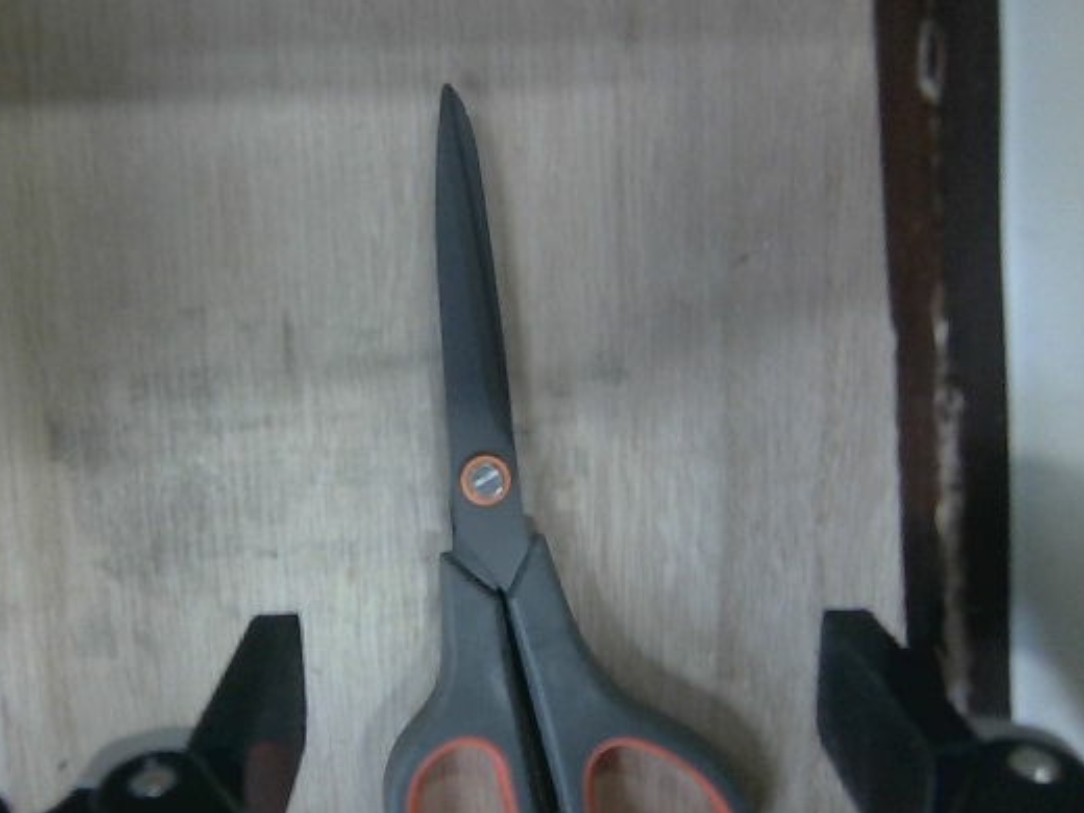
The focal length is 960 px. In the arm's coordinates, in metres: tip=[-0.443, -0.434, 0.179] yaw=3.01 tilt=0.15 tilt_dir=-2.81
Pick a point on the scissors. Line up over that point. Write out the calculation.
Scissors: at (522, 699)
Going straight down, the gripper lands at: (514, 633)
Offset right in the image ≈ 0.002 m
Offset up in the image ≈ -0.015 m
Image right, in the arm's axes = (cos(yaw), sin(yaw)) = (cos(3.01), sin(3.01)) = (-0.991, 0.131)
Image up, in the arm's axes = (-sin(yaw), cos(yaw)) = (-0.131, -0.991)
Move = offset right × image right + offset up × image up = 0.002 × (-0.991, 0.131) + (-0.015) × (-0.131, -0.991) = (0.000, 0.015) m
Goal = tip + move = (-0.443, -0.434) + (0.000, 0.015) = (-0.443, -0.419) m
Distance to move = √(0.000² + 0.015²) = 0.015 m
Lined up before moving (within 0.02 m)? 0.015 < 0.02, so yes
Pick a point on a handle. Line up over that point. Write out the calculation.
Handle: at (590, 720)
Going straight down, the gripper lands at: (514, 633)
Offset right in the image ≈ 0.017 m
Offset up in the image ≈ -0.019 m
Image right, in the arm's axes = (cos(yaw), sin(yaw)) = (cos(3.01), sin(3.01)) = (-0.991, 0.131)
Image up, in the arm's axes = (-sin(yaw), cos(yaw)) = (-0.131, -0.991)
Move = offset right × image right + offset up × image up = 0.017 × (-0.991, 0.131) + (-0.019) × (-0.131, -0.991) = (-0.014, 0.021) m
Goal = tip + move = (-0.443, -0.434) + (-0.014, 0.021) = (-0.457, -0.413) m
Distance to move = √((-0.014)² + 0.021²) = 0.025 m
Lined up before moving (within 0.02 m)? 0.025 ≥ 0.02, so no
